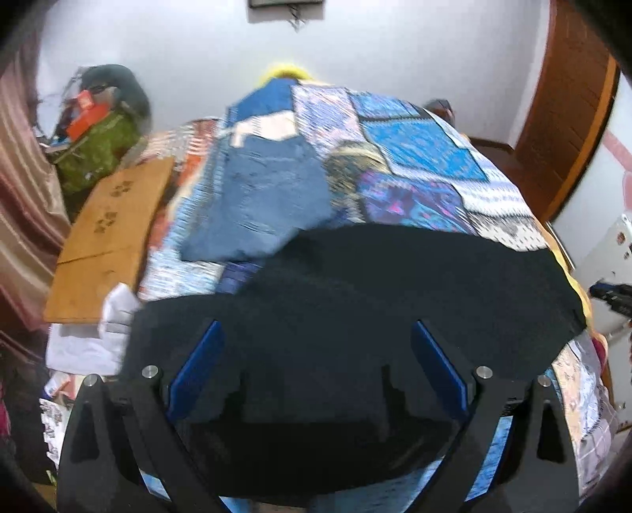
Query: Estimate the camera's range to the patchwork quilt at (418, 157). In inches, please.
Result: 18.0
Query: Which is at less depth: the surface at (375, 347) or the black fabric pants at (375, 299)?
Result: surface at (375, 347)
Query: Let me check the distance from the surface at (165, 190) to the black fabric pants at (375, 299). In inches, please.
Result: 23.8
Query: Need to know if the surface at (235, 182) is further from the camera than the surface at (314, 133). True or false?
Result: False.
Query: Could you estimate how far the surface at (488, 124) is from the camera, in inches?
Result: 60.2
